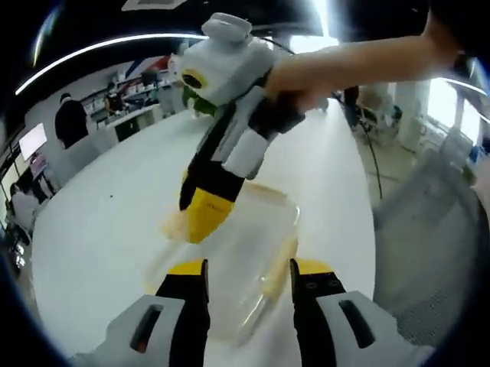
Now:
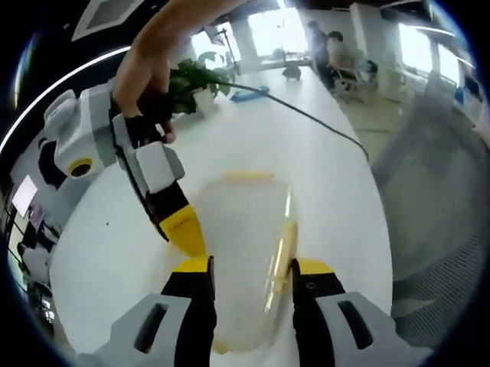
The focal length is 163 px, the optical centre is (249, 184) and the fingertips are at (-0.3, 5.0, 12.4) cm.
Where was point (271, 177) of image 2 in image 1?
[284, 197]
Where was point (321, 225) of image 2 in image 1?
[318, 249]
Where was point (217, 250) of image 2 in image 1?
[215, 252]
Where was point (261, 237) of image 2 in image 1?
[263, 247]
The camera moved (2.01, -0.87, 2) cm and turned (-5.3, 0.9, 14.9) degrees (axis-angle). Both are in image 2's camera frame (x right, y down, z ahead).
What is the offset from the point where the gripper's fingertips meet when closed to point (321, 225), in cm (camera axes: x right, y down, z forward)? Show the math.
In image 1: (318, 249)
Lens distortion: too large to triangulate
Depth ~ 19.2 cm
Right of the camera ~ 9.3 cm
Down from the camera ~ 5.4 cm
From the fingertips = (right, down, depth) - fingertips = (9.3, 5.4, 19.2) - (-0.3, 5.0, 12.4) = (9.6, 0.4, 6.8) cm
Between the fingers? no
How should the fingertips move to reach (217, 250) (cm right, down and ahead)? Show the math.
In image 1: (215, 252)
Lens distortion: too large to triangulate
Depth ~ 20.4 cm
Right of the camera ~ -4.4 cm
Down from the camera ~ 9.0 cm
From the fingertips = (right, down, depth) - fingertips = (-4.4, 9.0, 20.4) - (-0.3, 5.0, 12.4) = (-4.1, 4.0, 8.0) cm
Between the fingers? no
